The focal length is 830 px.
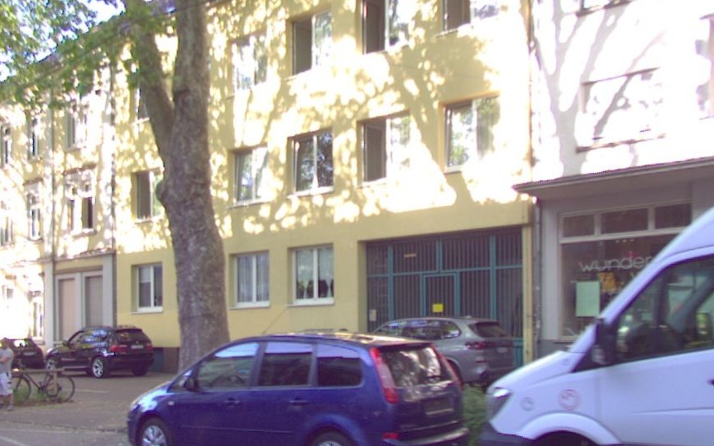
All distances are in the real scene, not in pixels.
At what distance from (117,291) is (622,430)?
26.7m

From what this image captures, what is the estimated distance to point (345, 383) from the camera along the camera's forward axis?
315 inches

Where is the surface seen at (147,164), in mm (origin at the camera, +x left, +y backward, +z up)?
(7743, -30160, 2148)

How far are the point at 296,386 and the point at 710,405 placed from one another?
386cm

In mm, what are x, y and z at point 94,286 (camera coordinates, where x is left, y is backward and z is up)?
(10533, -32080, -2395)

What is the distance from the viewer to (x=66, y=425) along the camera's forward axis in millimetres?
13659

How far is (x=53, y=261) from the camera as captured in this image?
33258 mm

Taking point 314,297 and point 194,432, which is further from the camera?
point 314,297

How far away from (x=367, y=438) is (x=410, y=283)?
1837 cm

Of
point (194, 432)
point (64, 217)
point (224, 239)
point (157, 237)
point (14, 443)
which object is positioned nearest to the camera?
point (194, 432)

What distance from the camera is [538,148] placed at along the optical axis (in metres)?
21.5

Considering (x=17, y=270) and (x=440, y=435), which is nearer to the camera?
(x=440, y=435)

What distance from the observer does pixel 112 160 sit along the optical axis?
31.5 meters

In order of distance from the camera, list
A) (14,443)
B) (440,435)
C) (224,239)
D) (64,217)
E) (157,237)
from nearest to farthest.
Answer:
(440,435) < (14,443) < (224,239) < (157,237) < (64,217)

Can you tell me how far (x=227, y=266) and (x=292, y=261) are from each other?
1280 cm

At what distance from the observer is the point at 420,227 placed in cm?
2303

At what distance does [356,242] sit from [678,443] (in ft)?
60.5

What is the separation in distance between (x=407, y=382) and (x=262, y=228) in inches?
738

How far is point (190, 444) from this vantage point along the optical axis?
9095mm

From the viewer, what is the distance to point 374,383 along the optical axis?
7867 millimetres

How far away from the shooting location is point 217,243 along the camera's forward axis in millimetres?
12883

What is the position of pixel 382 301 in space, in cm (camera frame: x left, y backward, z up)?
(-72, -2468, -225)

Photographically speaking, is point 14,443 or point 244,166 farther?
point 244,166
